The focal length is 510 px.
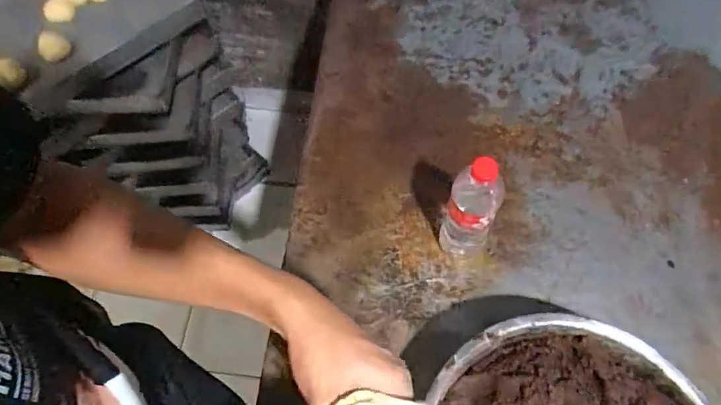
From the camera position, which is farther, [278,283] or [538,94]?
[538,94]

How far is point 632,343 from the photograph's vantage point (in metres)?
0.63

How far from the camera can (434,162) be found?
90.2 cm

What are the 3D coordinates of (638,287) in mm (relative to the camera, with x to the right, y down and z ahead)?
(426, 130, 796)

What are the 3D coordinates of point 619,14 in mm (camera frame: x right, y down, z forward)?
(515, -374, 1018)

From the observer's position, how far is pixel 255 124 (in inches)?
84.85

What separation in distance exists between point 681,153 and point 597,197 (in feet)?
0.59

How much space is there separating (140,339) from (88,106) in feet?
2.18

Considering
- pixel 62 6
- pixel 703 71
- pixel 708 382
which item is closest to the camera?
pixel 708 382

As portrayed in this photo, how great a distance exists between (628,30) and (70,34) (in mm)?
1164

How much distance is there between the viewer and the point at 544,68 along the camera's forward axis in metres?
1.00

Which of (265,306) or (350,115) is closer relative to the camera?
(265,306)

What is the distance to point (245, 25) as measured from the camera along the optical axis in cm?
161.5

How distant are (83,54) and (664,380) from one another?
121.1cm

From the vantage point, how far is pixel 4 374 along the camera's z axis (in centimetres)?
27.4

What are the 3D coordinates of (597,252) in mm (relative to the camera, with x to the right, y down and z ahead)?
(373, 78, 814)

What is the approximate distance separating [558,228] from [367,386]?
55.7 centimetres

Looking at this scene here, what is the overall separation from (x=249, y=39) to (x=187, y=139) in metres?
0.63

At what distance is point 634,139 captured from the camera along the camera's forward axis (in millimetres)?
910

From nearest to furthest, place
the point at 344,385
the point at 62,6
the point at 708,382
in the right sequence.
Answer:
the point at 344,385 < the point at 708,382 < the point at 62,6

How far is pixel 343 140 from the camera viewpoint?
37.14 inches

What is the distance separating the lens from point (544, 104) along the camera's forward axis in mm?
953

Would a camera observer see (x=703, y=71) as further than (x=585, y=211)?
Yes
